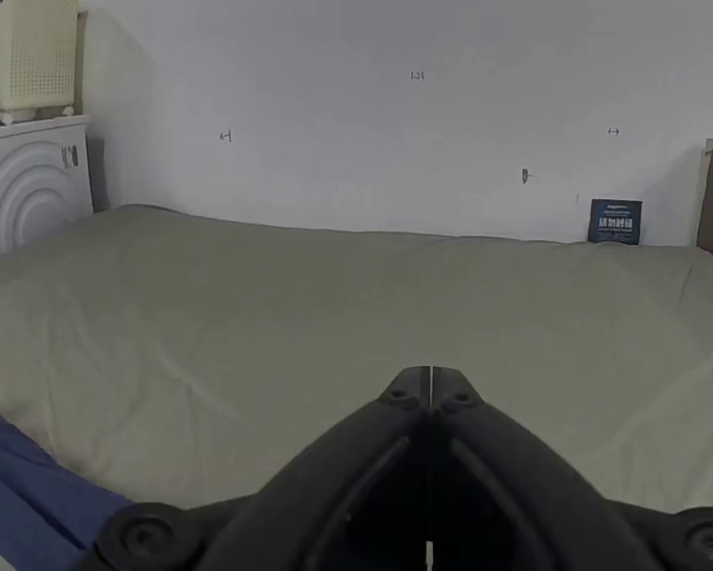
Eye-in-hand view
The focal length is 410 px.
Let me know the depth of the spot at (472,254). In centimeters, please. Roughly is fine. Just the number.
101
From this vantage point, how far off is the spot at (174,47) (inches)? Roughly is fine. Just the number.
47
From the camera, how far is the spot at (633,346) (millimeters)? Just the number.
561
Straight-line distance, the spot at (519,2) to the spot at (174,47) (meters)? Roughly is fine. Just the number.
1.16
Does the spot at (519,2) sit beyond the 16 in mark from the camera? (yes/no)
yes
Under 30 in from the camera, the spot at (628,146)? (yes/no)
no
